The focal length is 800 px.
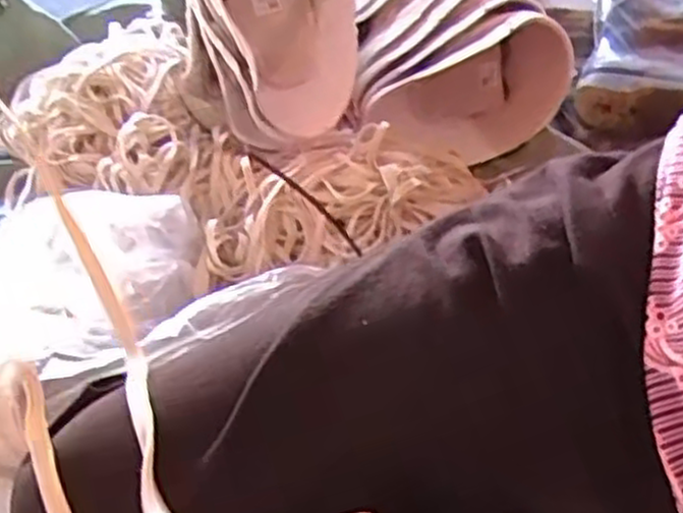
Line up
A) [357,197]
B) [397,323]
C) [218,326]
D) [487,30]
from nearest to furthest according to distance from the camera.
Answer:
1. [397,323]
2. [218,326]
3. [357,197]
4. [487,30]

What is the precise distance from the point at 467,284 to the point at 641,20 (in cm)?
65.4

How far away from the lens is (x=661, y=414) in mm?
292

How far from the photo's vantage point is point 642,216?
335 mm

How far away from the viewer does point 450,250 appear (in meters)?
0.350

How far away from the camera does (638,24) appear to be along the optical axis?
33.85 inches

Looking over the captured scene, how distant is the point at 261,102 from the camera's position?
2.454 feet

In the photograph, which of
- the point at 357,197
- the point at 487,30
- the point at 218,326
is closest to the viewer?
the point at 218,326

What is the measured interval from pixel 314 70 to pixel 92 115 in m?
0.221

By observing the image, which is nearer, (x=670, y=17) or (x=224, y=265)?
(x=224, y=265)

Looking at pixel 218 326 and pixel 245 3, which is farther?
pixel 245 3

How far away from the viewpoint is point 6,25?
91.5 cm

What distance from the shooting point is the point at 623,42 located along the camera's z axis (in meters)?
0.846

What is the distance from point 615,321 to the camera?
13.24 inches

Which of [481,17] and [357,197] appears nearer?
[357,197]

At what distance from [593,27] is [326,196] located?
404 millimetres

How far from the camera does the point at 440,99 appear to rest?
804 millimetres

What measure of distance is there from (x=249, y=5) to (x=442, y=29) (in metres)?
0.191

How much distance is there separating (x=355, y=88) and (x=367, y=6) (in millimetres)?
115

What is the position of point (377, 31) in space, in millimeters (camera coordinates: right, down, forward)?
(37, -230, 814)

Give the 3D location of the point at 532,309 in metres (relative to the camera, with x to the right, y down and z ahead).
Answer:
(0.082, 0.023, 0.338)

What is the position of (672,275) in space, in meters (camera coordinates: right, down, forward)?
(0.131, 0.007, 0.310)
